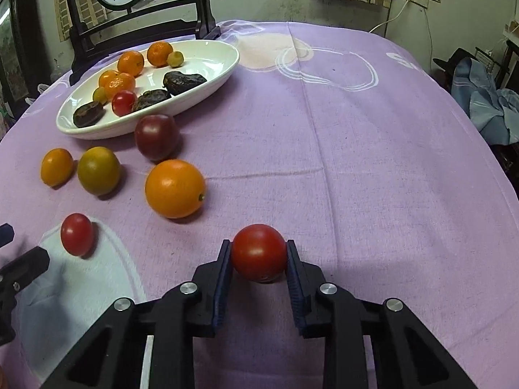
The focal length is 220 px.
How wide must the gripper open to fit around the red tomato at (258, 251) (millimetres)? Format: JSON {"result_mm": 28}
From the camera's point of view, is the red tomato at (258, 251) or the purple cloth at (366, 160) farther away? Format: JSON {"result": "purple cloth"}
